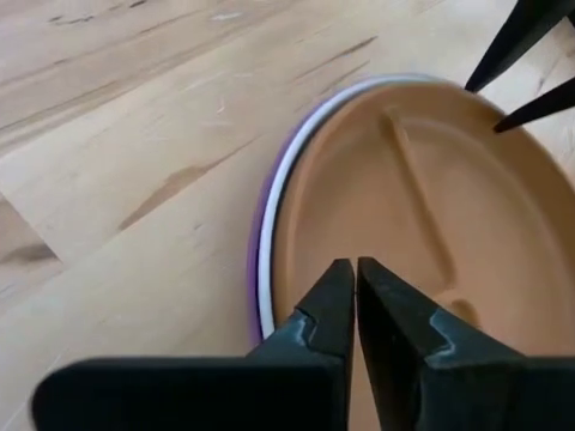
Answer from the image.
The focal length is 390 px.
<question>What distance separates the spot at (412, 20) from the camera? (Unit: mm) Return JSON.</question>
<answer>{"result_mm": 232}</answer>
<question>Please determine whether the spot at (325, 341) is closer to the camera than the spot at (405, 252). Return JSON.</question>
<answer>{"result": true}</answer>
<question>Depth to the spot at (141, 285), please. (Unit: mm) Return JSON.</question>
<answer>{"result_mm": 142}</answer>
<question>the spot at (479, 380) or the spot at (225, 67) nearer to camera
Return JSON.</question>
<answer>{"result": "spot at (479, 380)"}</answer>
